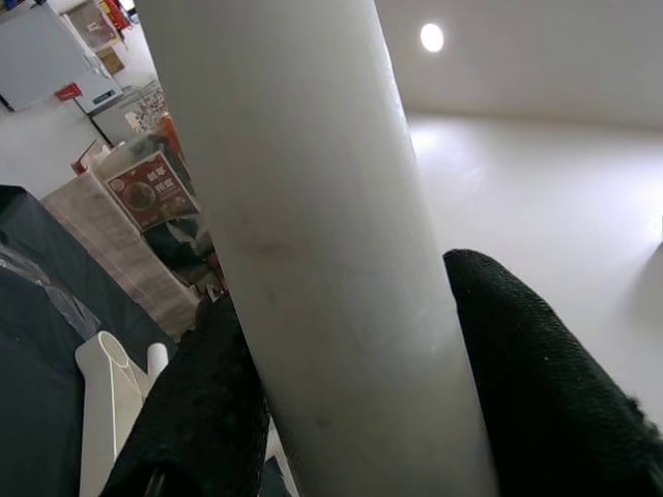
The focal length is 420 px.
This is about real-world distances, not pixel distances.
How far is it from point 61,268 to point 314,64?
0.721m

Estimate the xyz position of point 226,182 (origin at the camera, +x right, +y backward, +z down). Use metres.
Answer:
(-0.016, -0.060, -0.009)

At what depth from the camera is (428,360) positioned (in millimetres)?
61

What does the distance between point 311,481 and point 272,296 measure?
0.107ft

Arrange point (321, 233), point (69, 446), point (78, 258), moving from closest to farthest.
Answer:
point (321, 233) → point (69, 446) → point (78, 258)

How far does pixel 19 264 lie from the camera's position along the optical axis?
52.9 cm

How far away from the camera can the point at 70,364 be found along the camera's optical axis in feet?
1.613

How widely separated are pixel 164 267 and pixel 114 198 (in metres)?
0.249

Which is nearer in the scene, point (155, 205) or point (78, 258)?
point (78, 258)

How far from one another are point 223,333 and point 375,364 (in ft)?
0.086

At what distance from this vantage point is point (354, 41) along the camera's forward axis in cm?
5.8

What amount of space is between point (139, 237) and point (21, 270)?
747 mm

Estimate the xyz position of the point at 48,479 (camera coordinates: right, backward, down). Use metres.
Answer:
(-0.246, -0.358, 0.198)

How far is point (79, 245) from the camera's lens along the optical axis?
0.770 meters

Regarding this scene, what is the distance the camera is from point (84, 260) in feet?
2.472

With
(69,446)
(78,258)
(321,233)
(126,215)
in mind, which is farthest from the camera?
(126,215)

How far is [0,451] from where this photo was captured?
1.101 ft

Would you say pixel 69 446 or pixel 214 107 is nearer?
pixel 214 107

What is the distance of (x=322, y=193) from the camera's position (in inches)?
2.23

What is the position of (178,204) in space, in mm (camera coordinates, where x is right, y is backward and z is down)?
(-492, -1308, -135)

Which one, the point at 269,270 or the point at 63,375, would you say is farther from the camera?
the point at 63,375

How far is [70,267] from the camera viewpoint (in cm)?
67.5
